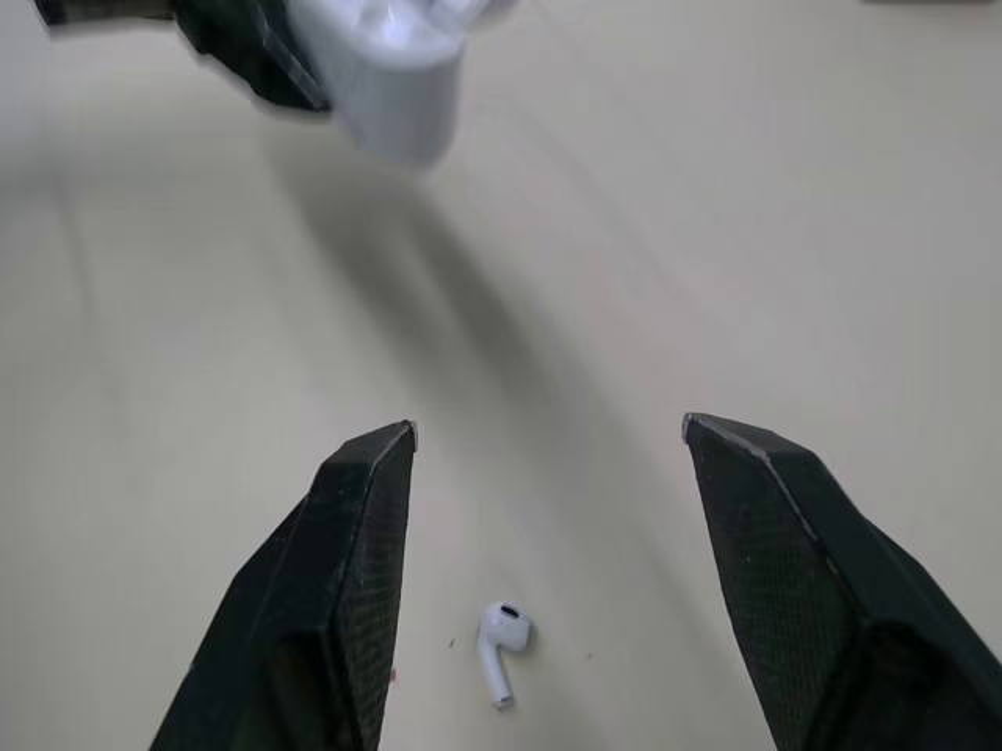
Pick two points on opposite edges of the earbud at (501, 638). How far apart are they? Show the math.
Actual size ~ 2.4 cm
Edge pixels: (488, 685), (512, 604)
Size in pixels = sqrt((512 - 488)**2 + (685 - 604)**2) = 84 px
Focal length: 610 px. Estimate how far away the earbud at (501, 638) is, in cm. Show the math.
Depth = focal length * actual size / size in pixels = 610 * 2.4 / 84 = 17.4 cm
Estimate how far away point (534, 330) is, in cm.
26.2
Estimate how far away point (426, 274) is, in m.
0.28
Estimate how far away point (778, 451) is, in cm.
7.8
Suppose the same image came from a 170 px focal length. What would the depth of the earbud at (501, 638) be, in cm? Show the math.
Depth = focal length * actual size / size in pixels = 170 * 2.4 / 84 = 4.9 cm
